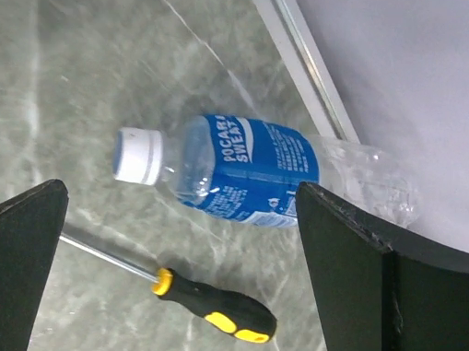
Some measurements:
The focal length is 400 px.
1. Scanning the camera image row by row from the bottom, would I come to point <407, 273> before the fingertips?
Yes
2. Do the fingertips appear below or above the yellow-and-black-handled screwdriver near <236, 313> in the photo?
Above
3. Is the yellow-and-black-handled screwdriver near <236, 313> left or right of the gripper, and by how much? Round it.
3 cm right
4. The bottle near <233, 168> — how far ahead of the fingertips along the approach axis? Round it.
Around 5 cm
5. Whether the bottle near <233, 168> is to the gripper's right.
Yes
